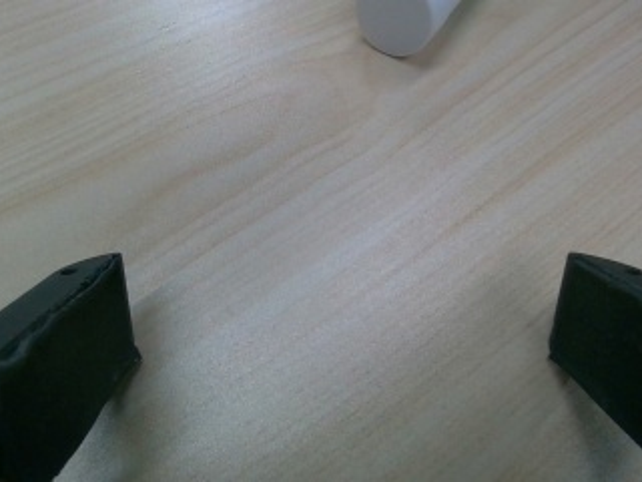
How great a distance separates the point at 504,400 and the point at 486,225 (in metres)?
0.044

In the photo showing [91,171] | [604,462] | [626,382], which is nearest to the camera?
[626,382]

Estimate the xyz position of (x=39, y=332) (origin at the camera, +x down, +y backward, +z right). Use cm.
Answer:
(1.3, -6.0, -4.1)

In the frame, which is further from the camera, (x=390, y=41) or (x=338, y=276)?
(x=390, y=41)

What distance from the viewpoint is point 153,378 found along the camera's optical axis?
96mm

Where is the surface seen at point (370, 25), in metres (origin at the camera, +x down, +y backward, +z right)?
(-0.067, -0.135, 0.015)

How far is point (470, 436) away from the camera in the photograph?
0.310ft

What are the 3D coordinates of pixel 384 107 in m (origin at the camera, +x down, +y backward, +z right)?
(-0.041, -0.134, 0.019)

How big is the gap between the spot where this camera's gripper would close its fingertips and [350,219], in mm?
14

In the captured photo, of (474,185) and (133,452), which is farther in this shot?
(474,185)

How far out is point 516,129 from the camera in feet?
0.434

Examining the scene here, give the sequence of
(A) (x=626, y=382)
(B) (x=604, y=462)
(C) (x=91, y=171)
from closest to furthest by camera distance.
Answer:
(A) (x=626, y=382)
(B) (x=604, y=462)
(C) (x=91, y=171)

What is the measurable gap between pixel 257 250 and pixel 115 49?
8.9cm

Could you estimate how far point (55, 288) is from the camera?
7.0cm

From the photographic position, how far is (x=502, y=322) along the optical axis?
0.106 metres

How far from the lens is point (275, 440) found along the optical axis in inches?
3.61

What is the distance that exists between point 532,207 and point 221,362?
0.091 m

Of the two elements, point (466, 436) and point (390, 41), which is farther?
point (390, 41)

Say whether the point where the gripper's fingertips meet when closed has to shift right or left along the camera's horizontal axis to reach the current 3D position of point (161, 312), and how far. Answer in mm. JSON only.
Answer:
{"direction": "left", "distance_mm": 42}

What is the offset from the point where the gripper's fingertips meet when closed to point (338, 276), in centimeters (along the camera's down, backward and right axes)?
(0.1, 0.5, 0.1)

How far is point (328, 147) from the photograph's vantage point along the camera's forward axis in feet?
0.414

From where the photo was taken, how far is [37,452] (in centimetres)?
5.8

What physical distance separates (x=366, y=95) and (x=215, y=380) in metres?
0.094

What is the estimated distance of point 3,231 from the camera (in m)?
0.109

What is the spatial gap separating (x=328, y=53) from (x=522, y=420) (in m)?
0.118

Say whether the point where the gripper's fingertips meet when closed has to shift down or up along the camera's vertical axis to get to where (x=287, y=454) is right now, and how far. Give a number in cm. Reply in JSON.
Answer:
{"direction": "down", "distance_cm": 3.7}

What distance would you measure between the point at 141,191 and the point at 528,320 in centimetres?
10.4
